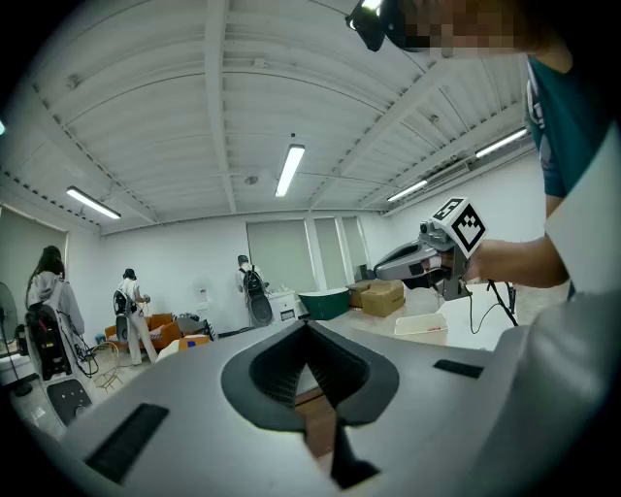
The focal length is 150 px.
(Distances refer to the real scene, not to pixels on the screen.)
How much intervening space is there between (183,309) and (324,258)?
3.789m

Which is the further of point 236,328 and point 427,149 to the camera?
point 236,328

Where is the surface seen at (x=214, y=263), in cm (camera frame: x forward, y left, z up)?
(302.8, 214.9, -34.0)

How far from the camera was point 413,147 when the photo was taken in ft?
6.769

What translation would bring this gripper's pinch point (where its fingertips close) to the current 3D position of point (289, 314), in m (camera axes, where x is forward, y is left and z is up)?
(2.859, 0.415, -1.344)

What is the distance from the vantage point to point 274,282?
140.52 inches

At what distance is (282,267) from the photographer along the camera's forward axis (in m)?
3.732

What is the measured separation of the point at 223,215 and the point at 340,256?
337.9cm

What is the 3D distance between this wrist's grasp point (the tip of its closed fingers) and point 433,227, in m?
0.251

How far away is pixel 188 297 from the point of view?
2.653 metres

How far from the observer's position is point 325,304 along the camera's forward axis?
10.264 ft

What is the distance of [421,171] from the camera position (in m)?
2.559

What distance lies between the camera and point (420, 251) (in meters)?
0.204

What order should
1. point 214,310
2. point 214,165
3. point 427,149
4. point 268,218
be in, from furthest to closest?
point 268,218 → point 214,310 → point 427,149 → point 214,165

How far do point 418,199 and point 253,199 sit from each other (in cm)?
477.7

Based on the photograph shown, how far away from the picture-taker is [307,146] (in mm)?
1915

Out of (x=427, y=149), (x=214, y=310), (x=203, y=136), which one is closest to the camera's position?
(x=203, y=136)

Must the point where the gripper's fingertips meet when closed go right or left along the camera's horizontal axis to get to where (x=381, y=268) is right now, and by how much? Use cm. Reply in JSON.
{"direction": "right", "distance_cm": 11.1}

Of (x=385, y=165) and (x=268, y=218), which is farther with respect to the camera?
(x=268, y=218)

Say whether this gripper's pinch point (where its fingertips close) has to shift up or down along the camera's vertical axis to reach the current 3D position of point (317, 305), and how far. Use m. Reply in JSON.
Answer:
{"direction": "down", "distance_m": 1.183}

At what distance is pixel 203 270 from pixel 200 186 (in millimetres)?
1813

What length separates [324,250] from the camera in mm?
4240

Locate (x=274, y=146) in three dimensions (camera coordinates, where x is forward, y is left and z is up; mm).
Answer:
(1790, 486, 1446)

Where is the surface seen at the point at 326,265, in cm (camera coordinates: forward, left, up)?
(417.5, -51.1, -48.2)

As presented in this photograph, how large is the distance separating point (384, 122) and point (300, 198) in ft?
8.483

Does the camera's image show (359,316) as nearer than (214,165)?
No

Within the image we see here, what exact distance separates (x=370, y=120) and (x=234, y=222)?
134.40 inches
